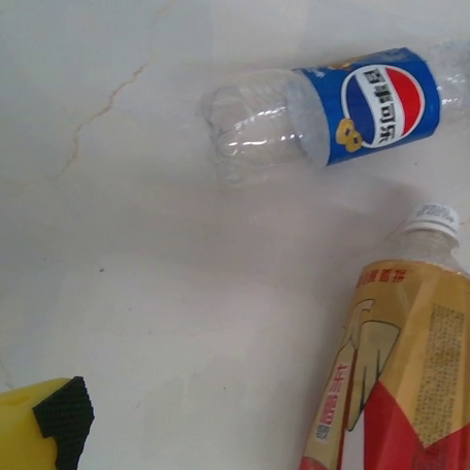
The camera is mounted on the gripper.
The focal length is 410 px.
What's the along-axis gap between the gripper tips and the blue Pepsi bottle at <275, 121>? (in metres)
0.158
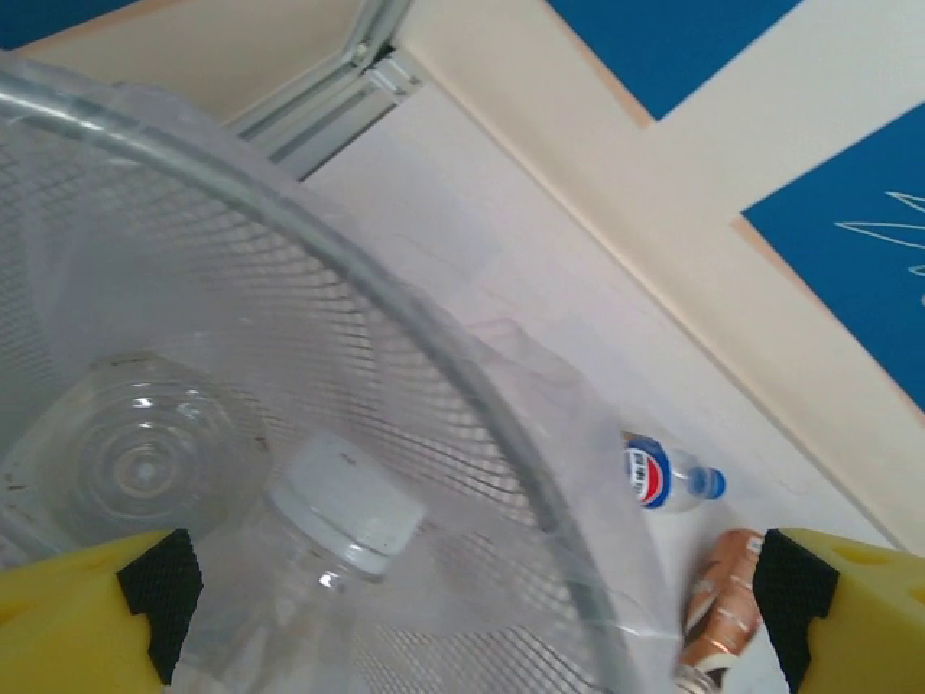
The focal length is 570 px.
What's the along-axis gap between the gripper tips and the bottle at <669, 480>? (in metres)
0.316
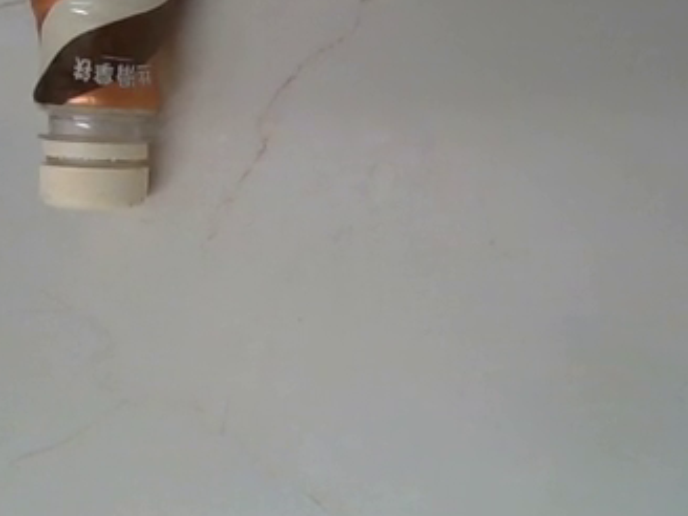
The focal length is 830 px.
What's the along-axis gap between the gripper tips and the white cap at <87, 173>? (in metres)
0.138
